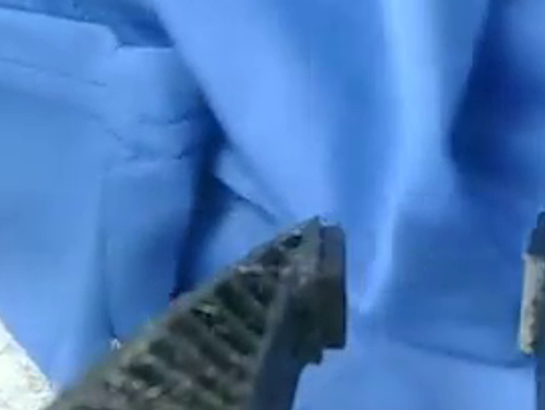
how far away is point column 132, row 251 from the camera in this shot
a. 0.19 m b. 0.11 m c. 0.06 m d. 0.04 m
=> a. 0.19 m
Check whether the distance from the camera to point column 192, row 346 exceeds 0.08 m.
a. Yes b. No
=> a. Yes
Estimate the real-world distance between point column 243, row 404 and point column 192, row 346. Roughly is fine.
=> 0.01 m
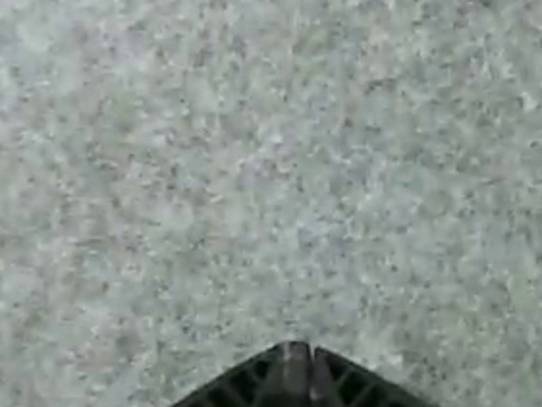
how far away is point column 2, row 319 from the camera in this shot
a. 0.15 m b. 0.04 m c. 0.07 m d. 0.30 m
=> a. 0.15 m
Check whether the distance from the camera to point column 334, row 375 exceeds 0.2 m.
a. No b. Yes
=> a. No
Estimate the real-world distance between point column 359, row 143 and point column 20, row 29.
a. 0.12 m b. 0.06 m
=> b. 0.06 m
